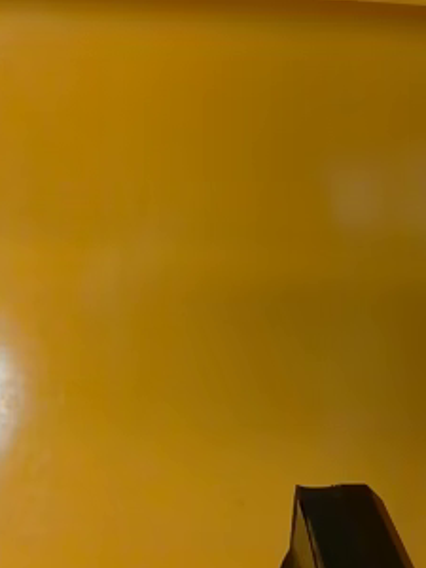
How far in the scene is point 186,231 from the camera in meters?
0.226

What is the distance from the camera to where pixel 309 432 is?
269 mm

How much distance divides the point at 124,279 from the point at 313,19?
9.5 cm

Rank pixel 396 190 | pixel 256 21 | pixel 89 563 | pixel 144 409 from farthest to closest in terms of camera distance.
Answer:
pixel 89 563
pixel 144 409
pixel 396 190
pixel 256 21

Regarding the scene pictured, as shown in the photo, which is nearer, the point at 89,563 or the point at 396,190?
the point at 396,190

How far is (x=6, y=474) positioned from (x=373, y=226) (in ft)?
0.491

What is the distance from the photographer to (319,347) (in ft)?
0.826

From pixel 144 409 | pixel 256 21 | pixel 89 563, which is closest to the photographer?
pixel 256 21

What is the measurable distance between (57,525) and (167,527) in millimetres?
39

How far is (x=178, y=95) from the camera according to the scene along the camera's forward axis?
205mm

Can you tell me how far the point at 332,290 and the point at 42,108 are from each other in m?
0.106

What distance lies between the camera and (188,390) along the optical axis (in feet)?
0.835

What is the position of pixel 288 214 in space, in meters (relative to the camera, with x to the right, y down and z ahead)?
(0.023, -0.021, 0.227)

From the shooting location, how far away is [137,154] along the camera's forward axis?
212 mm

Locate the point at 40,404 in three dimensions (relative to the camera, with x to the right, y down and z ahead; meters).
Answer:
(-0.057, 0.039, 0.251)

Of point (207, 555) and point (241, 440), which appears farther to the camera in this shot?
point (207, 555)

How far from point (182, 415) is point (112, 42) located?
0.128m

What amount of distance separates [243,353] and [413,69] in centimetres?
10.3

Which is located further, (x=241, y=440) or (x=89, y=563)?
(x=89, y=563)

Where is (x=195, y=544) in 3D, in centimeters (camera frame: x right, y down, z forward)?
(-0.7, 9.3, 28.9)

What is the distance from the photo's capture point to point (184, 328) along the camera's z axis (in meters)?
0.243

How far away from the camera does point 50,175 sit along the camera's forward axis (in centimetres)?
21.2

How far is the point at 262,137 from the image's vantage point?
21.4 centimetres
